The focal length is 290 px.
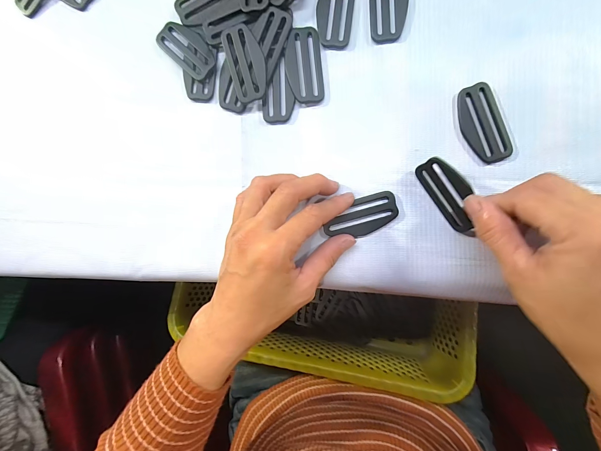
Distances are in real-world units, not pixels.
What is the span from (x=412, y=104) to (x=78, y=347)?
56.0 centimetres

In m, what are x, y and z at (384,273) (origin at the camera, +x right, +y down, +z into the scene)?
(0.067, 0.038, 0.231)

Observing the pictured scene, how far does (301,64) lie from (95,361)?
540mm

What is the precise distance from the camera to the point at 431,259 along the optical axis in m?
0.226

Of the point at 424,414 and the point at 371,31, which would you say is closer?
the point at 371,31

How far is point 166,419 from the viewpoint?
211 mm

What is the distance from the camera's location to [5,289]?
0.426 metres

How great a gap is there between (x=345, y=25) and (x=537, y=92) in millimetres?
153

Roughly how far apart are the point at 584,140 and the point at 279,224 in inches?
9.06

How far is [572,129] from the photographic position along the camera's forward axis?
215 millimetres

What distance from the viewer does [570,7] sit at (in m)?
0.212

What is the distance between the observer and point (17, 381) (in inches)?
17.14

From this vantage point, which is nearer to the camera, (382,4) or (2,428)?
(382,4)

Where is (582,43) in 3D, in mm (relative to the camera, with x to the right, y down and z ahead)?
(205, -133, 213)

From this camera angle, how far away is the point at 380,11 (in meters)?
0.228

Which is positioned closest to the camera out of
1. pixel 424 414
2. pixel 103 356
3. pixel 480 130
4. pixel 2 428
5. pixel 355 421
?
pixel 480 130

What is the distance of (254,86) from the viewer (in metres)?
0.232

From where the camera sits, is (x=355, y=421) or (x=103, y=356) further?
(x=103, y=356)

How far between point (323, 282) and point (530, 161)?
0.591 feet

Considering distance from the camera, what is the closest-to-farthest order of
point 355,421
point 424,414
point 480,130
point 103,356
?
point 480,130 < point 355,421 < point 424,414 < point 103,356

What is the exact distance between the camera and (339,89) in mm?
234

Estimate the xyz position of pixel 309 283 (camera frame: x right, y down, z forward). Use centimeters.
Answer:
(0.6, 4.1, 20.9)

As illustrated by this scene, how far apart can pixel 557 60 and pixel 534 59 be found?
1.5 cm
